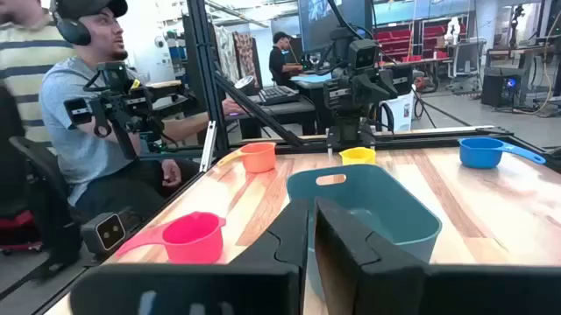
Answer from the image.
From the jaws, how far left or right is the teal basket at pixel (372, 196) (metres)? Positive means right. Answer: 0.125
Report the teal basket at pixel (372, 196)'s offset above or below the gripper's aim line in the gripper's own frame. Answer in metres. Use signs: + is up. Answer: -0.151
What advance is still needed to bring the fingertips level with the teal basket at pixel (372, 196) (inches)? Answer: 11.6
